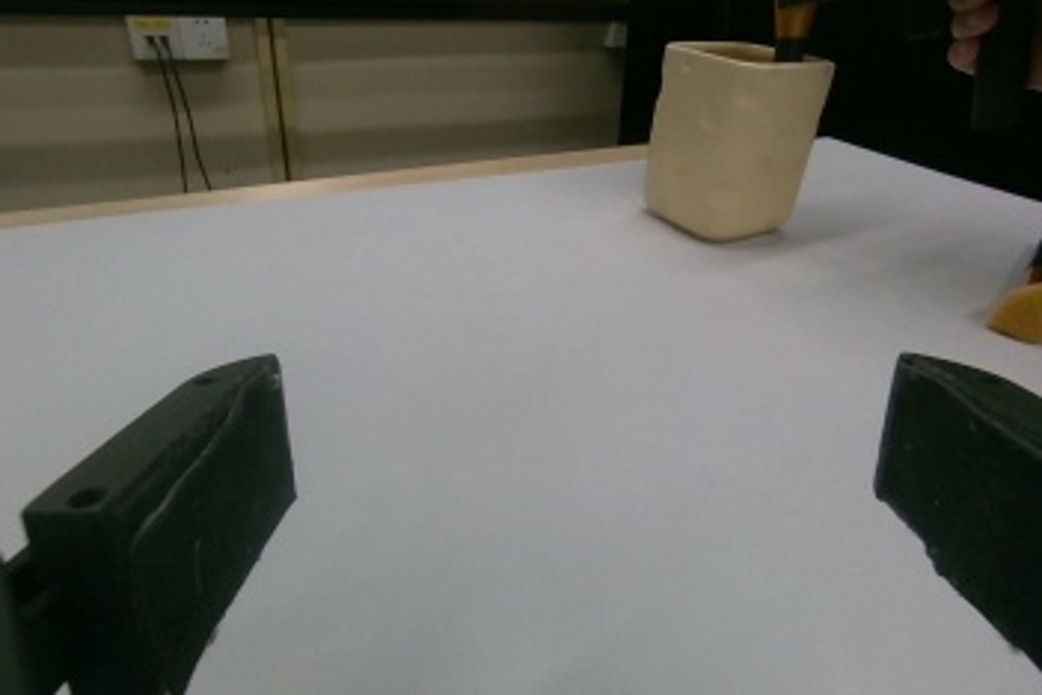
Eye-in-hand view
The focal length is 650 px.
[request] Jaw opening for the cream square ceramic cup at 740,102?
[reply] Probably around 9.5 centimeters.
